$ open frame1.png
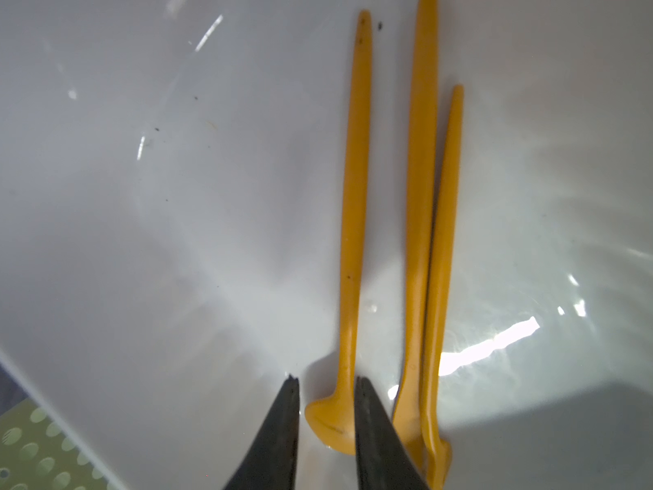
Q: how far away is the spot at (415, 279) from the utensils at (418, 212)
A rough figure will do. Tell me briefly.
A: About 23 mm.
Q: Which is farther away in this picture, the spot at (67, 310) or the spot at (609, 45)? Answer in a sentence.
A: I'd go with the spot at (67, 310).
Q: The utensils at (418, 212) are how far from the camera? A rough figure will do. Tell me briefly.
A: Depth: 90 mm.
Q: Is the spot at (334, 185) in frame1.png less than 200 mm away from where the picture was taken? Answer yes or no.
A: yes
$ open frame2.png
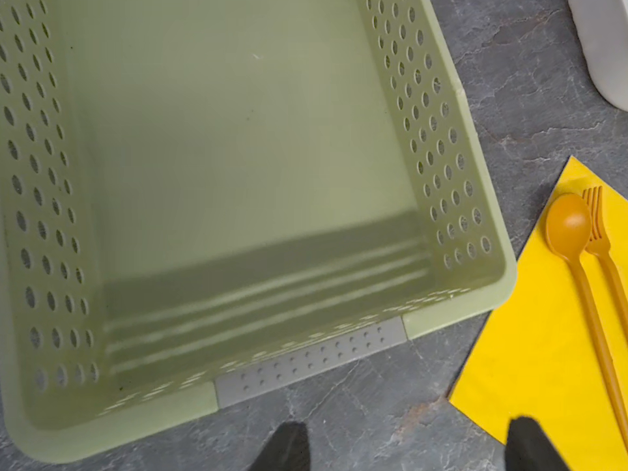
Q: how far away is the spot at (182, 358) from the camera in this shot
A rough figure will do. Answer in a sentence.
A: Its depth is about 265 mm.
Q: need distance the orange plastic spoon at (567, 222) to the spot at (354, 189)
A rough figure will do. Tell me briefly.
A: Around 154 mm.
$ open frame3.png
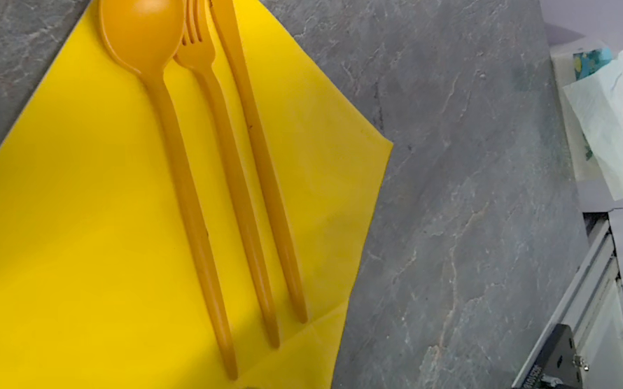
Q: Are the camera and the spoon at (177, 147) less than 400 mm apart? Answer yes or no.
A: yes
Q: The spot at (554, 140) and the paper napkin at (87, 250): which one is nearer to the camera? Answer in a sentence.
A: That's the paper napkin at (87, 250).
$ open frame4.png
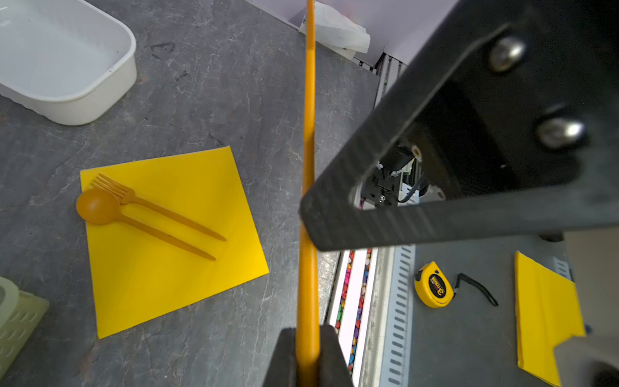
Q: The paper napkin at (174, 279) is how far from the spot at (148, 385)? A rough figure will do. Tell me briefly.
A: Roughly 104 mm in a straight line.
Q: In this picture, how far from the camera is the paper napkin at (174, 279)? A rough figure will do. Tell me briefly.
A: 324 mm, roughly.
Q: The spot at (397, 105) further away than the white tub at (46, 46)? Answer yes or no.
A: no
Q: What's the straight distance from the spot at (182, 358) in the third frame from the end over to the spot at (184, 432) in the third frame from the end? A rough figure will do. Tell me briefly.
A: roughly 35 mm
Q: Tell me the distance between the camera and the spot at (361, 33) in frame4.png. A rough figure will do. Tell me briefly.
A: Roughly 592 mm from the viewpoint.
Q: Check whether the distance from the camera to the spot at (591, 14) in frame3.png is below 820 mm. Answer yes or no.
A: yes
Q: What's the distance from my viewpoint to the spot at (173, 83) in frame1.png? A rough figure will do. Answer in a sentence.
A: The spot at (173, 83) in frame1.png sits about 100 mm away.
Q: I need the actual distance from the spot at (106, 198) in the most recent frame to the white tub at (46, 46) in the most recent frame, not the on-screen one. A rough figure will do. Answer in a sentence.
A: They're about 272 mm apart.
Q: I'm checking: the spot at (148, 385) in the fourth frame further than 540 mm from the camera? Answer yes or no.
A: no
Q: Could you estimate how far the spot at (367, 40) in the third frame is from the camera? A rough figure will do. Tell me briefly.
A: Around 316 mm.
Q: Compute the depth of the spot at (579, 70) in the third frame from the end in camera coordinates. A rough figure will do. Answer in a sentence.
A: I'd estimate 336 mm.
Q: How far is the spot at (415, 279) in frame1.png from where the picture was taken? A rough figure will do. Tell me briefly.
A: 98 mm.
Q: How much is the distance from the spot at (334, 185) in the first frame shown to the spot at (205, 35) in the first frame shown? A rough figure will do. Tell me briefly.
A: About 63 mm apart.
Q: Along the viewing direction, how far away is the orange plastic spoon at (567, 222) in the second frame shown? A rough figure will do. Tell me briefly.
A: Looks like 288 mm.
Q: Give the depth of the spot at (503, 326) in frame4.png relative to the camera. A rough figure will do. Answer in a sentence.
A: It's 459 mm away.
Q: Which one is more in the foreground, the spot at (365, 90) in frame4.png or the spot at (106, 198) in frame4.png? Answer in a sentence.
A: I'd say the spot at (106, 198) in frame4.png.
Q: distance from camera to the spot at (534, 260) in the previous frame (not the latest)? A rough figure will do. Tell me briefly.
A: Estimated at 502 mm.
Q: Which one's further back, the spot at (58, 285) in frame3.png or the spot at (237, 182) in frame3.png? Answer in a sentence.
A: The spot at (237, 182) in frame3.png is more distant.
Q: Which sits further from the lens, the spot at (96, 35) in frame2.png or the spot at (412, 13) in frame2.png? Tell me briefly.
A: Looks like the spot at (96, 35) in frame2.png.
